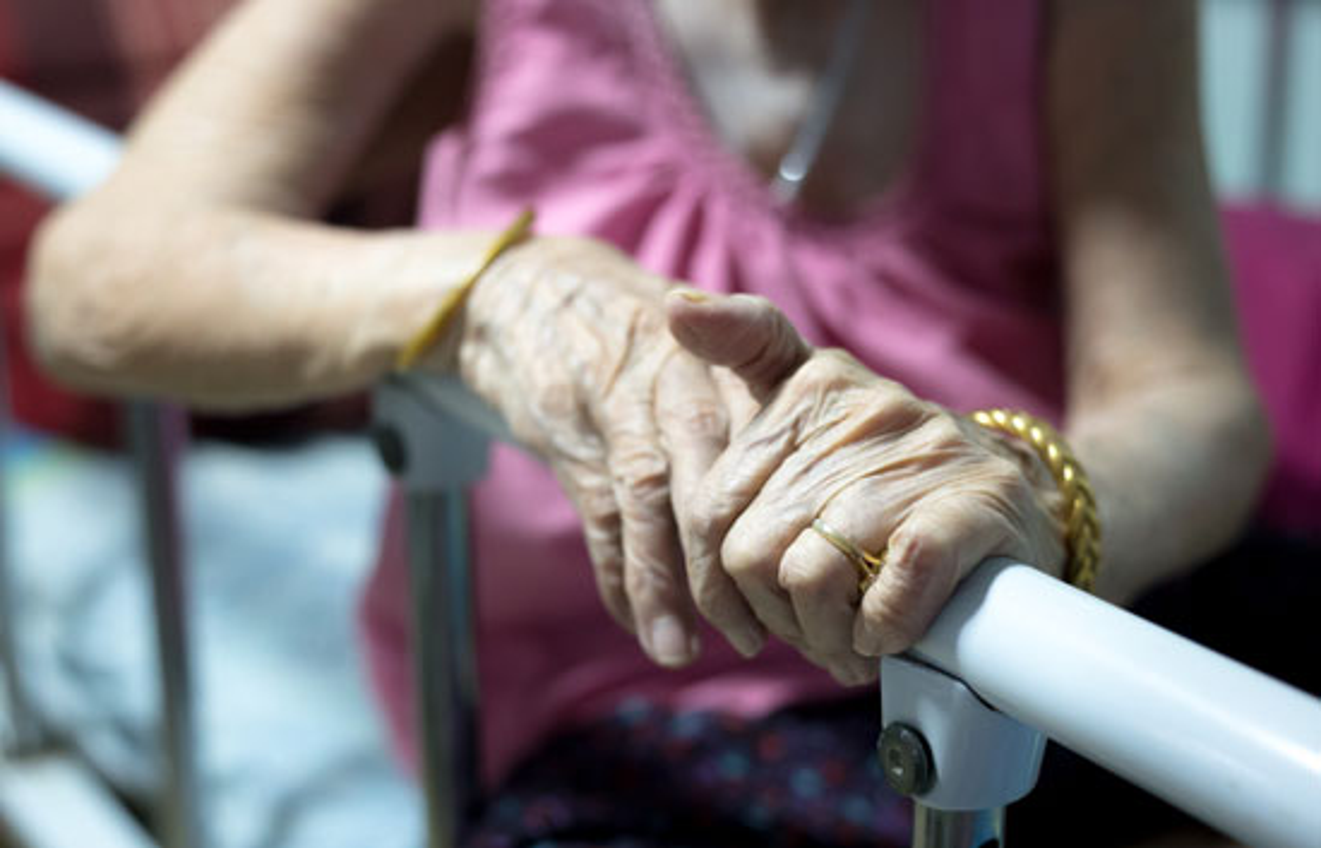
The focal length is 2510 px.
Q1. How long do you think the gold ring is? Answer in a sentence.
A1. The maximum extent of the gold ring is roughly 2.3 cm.

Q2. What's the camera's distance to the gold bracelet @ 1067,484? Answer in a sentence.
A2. From the viewpoint of this photo, the gold bracelet @ 1067,484 is 74.4 cm away.

